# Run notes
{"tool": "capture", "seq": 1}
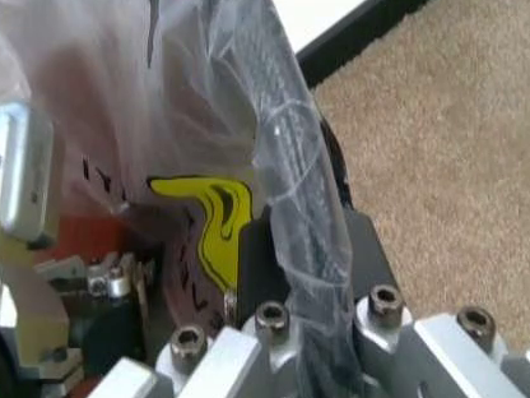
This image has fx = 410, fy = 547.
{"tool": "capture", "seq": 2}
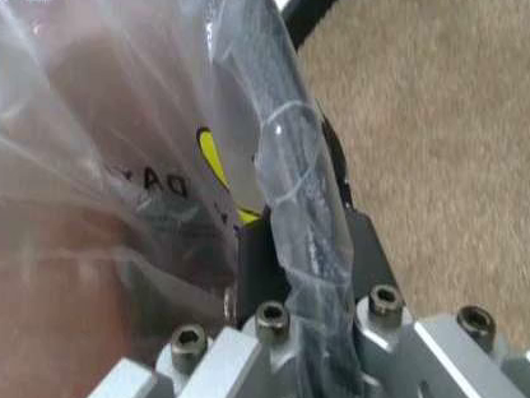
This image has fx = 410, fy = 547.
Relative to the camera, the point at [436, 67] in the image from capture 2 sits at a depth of 42.1 centimetres.
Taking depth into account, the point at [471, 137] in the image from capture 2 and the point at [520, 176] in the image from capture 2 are 4.9 centimetres apart.
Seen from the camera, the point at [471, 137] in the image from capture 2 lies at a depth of 39.3 centimetres.
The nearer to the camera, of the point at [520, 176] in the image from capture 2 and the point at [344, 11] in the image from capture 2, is the point at [520, 176] in the image from capture 2.
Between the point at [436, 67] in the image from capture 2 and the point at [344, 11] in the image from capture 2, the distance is 12.1 centimetres.
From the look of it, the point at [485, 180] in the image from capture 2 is 38.0 centimetres from the camera.
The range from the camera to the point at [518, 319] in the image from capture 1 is 37.1 centimetres.
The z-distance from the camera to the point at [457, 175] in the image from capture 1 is 43.8 centimetres.
